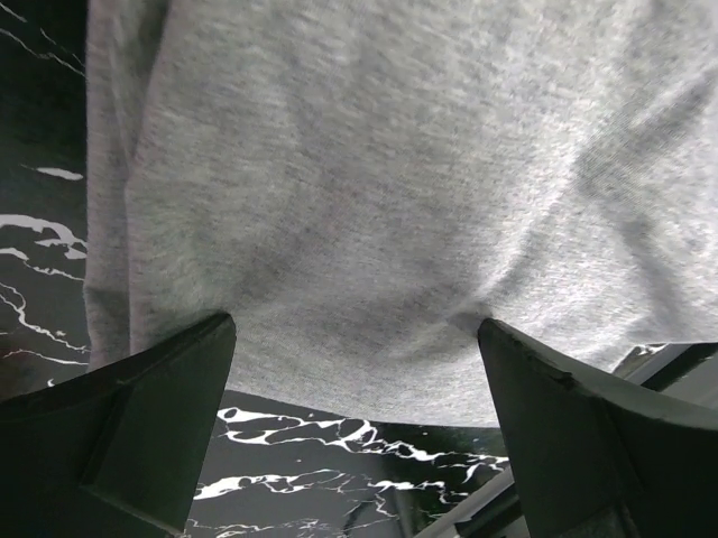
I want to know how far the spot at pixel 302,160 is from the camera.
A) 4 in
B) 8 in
A
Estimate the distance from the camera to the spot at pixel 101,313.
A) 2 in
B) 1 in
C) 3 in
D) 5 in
D
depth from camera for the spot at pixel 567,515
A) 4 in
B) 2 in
A
